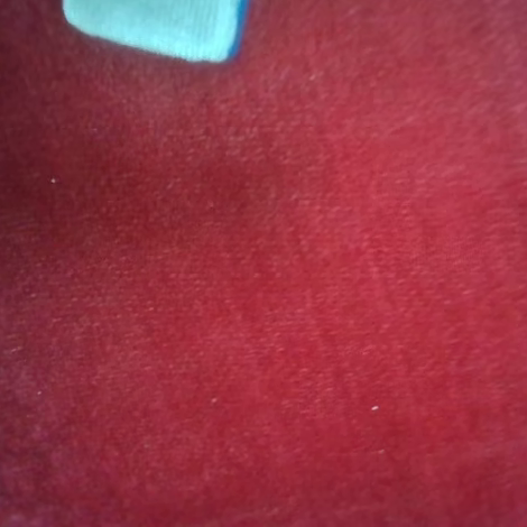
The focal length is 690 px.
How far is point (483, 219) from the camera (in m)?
0.251
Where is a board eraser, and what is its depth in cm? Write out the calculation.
Position in the image: (195, 25)
Opposite edges: (73, 25), (242, 25)
Apparent size = 242 - 73 = 169 px
Physical size: about 5.4 cm
Depth = focal length * physical size / apparent size = 690 * 5.4 / 169 = 22.0 cm
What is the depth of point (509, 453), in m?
0.271
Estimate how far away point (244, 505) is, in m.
0.285
